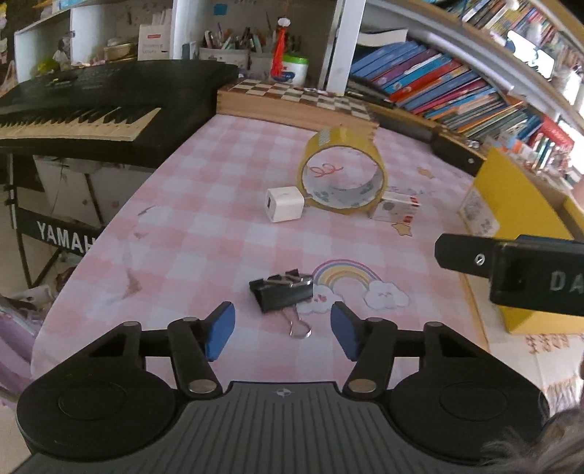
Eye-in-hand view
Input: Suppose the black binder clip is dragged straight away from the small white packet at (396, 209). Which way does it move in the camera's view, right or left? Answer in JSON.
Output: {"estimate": "left"}
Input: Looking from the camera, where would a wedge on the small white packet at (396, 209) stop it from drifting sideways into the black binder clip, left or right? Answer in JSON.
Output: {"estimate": "left"}
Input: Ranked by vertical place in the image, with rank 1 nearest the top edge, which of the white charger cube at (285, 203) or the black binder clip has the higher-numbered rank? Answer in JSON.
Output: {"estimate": "the black binder clip"}
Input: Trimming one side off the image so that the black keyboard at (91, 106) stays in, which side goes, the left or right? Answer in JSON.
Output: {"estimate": "right"}
